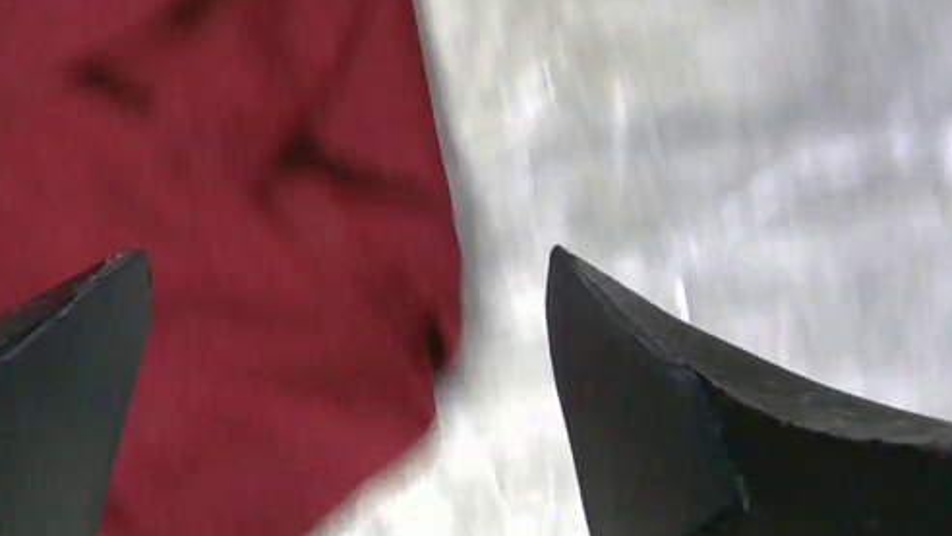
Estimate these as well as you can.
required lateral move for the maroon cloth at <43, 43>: left
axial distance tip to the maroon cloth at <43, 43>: 0.115 m
